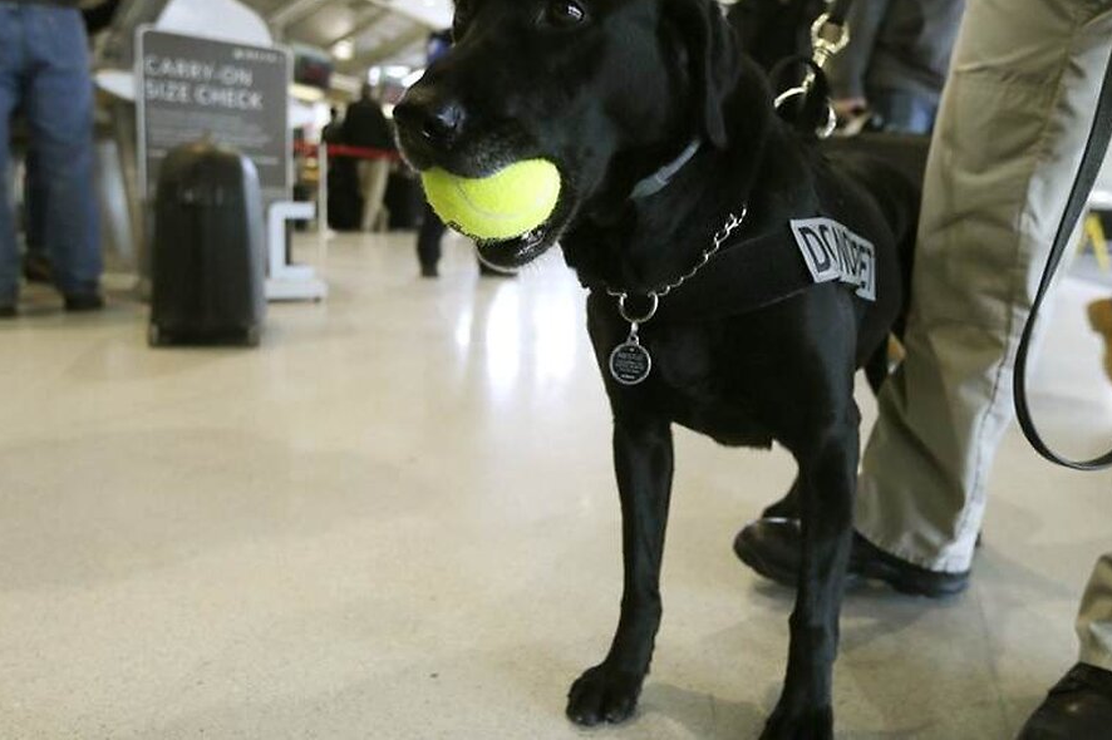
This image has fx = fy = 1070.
The yellow tennis ball in dog's mouth seen at (496, 198) and the black dog harness seen at (738, 275): how much farther off is the second one?
1. 6 centimetres
2. 18 centimetres
3. 13 centimetres
4. 9 centimetres
Answer:
4. 9 centimetres
140 centimetres: is pixel (1058, 83) farther than that from the camera?
1. No
2. Yes
Answer:
1. No
how far away is pixel (1032, 113) from the camera in this shot
1. 27 centimetres
2. 81 centimetres
3. 141 centimetres
4. 46 centimetres
Answer:
2. 81 centimetres
Depth to pixel (689, 151), please.
1. 67 centimetres
2. 143 centimetres
3. 31 centimetres
4. 15 centimetres
Answer:
1. 67 centimetres
how far away is pixel (723, 201) from the camera in this shot
1. 47 centimetres
2. 100 centimetres
3. 68 centimetres
4. 146 centimetres
Answer:
3. 68 centimetres
